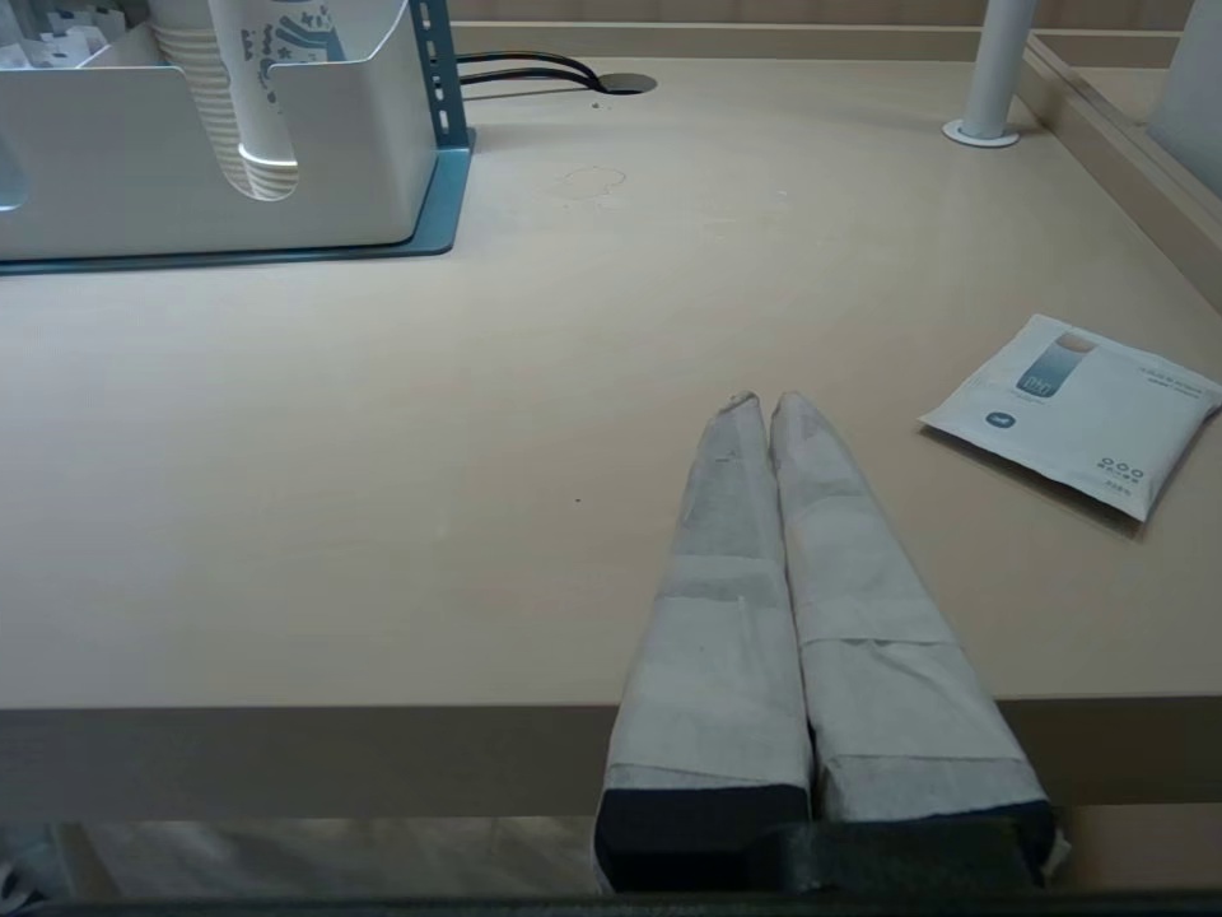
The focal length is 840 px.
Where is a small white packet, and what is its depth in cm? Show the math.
Position in the image: (1077, 405)
Edges: (984, 364), (1181, 452)
Apparent size = √((1181 - 984)² + (452 - 364)²) = 216 px
Physical size ≈ 9.5 cm
Depth = focal length × physical size / apparent size = 840 × 9.5 / 216 = 36.9 cm
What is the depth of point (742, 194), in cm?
56.0
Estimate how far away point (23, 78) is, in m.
0.408
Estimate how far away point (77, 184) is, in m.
0.443
